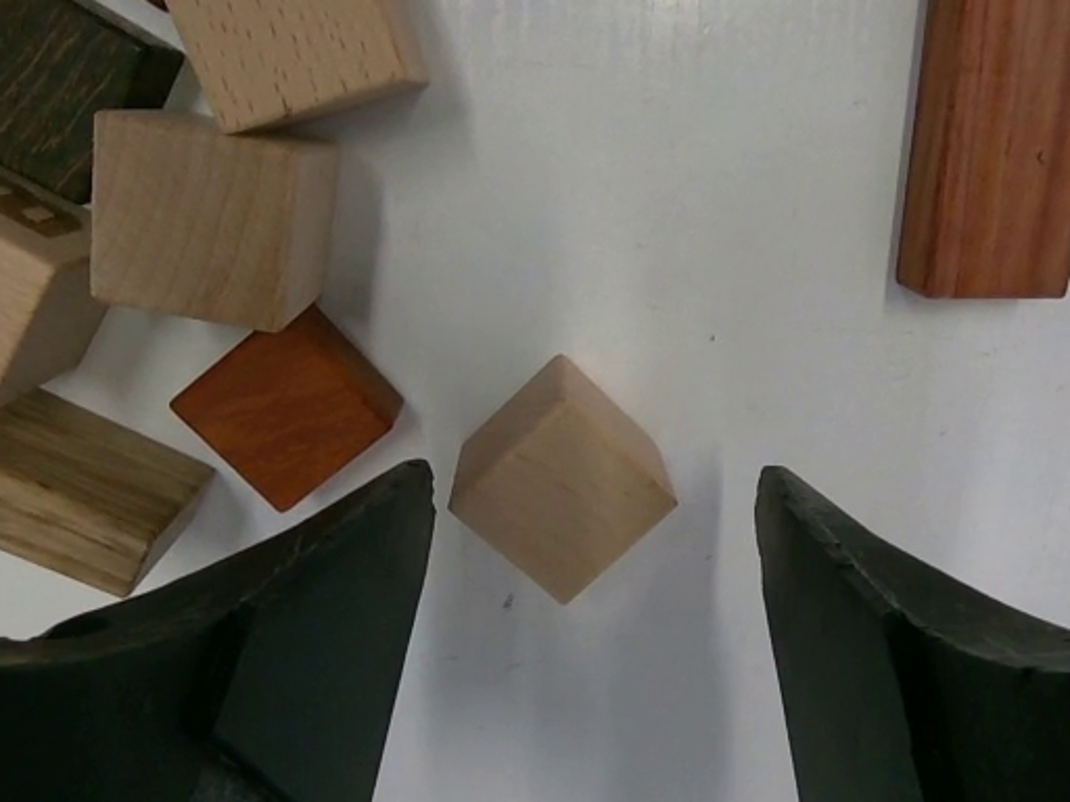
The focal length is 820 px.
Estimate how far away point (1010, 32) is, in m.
0.143
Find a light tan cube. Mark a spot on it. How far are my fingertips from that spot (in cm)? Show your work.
Where the fingertips would meet: pixel (591, 481), depth ≈ 14.9 cm
Light tan cube: pixel (15, 312), depth ≈ 12.7 cm
Ahead = object depth − fingertip depth = 12.7 − 14.9 = -2.2 cm
Right of the fingertips ≈ -8.9 cm
Down from the fingertips ≈ -2.9 cm
Total distance = √(ahead² + right² + down²) = √((-2.2)² + (-8.9)² + (-2.9)²) = 9.6 cm
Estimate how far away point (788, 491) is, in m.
0.125
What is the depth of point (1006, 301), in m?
0.174
